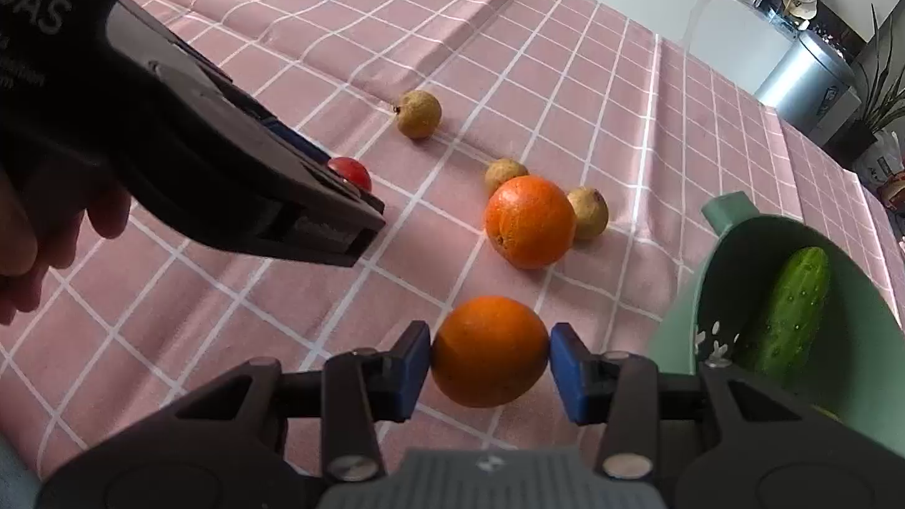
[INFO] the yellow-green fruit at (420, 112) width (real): 2.6 centimeters.
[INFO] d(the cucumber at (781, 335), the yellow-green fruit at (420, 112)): 21.3 centimeters.
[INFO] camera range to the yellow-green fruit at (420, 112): 24.7 centimeters.
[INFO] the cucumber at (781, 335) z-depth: 17.7 centimeters.
